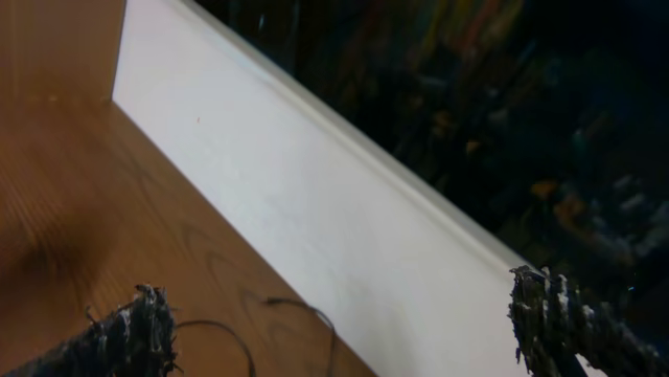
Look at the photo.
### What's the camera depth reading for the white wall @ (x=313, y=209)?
68.7 cm

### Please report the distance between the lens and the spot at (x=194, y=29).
74.8 cm

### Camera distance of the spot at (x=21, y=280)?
53.7 cm

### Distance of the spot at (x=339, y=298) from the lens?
70.5 cm

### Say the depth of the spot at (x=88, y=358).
6.5 cm

